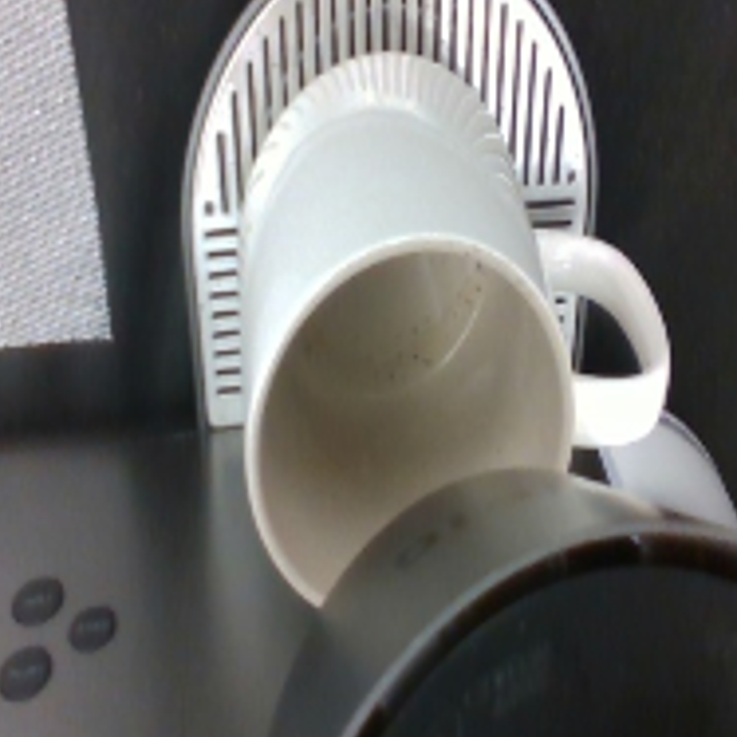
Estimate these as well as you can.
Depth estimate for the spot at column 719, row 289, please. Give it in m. 0.398 meters.
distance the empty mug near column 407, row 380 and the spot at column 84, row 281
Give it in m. 0.125 meters.
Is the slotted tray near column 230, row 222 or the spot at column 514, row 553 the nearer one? The spot at column 514, row 553.
